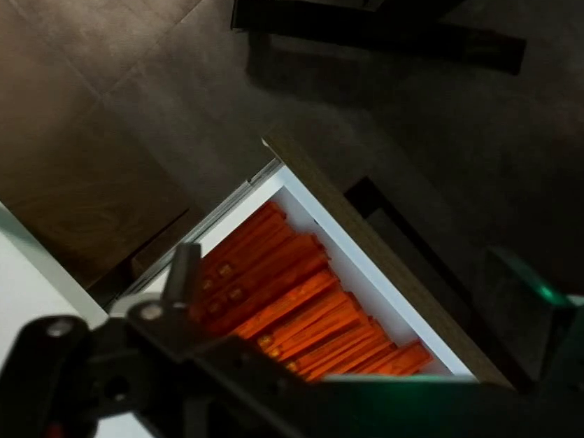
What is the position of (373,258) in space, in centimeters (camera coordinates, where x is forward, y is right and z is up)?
(44.8, 6.8, -3.4)

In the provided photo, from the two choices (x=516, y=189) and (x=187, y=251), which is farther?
(x=516, y=189)

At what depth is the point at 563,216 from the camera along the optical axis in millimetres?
1352

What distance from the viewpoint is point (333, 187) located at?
441mm

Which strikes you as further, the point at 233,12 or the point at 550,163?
the point at 550,163

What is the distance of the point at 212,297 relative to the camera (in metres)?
0.538

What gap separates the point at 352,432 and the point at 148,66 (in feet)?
4.196

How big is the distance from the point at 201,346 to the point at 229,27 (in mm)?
1240

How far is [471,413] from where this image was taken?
9.2 cm

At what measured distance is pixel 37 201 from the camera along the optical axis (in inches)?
19.35

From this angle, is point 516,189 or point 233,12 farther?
point 516,189

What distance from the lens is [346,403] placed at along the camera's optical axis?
82 mm

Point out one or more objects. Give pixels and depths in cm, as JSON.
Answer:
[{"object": "open drawer", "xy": [375, 274], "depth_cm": 45.9}]

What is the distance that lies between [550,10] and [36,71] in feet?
3.811

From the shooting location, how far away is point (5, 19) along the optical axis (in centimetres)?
101.8

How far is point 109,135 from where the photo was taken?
1.010 metres

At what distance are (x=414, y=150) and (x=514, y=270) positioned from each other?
1.193 meters

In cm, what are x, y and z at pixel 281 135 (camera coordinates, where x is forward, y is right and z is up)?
(42.8, -0.9, 7.0)
